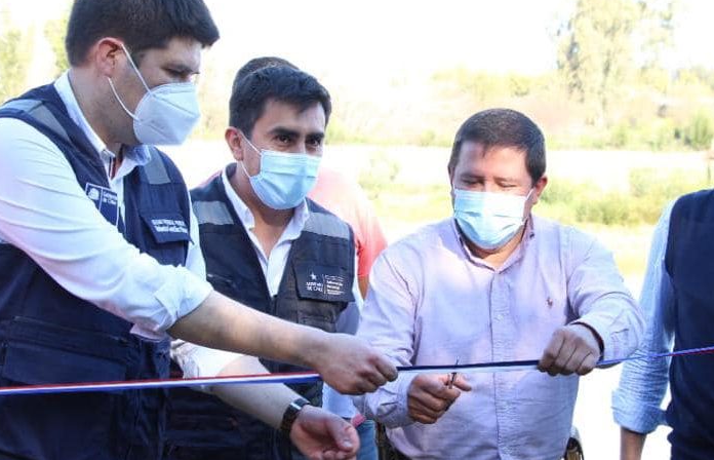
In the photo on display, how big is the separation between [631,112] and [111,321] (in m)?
31.5

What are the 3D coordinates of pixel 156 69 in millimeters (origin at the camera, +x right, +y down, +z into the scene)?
(-502, -402, 3009)

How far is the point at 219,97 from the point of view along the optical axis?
27.1m

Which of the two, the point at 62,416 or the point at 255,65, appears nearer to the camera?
the point at 62,416

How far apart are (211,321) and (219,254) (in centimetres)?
103

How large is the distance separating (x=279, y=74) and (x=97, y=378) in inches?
70.9

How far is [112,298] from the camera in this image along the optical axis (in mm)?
2675

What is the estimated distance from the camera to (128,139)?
2996 mm

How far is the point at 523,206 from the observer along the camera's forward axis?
11.7ft

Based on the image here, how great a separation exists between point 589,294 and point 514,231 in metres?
0.31

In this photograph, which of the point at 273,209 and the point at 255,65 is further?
the point at 255,65

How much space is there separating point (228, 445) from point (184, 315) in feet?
3.36

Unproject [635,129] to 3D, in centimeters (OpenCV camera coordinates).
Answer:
(729, -262, 3109)

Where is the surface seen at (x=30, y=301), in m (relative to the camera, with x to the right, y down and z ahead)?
(-0.73, 0.16, 2.69)

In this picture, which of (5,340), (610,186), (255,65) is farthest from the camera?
(610,186)

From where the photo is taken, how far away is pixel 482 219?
138 inches

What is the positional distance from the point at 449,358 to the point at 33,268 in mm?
1246

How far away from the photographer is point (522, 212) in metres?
3.56

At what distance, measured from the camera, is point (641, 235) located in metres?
21.2

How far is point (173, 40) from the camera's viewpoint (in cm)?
301

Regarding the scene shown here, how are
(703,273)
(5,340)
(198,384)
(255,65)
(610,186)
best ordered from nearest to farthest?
(5,340)
(198,384)
(703,273)
(255,65)
(610,186)

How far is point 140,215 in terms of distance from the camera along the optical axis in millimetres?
3038

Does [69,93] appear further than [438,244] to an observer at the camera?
No
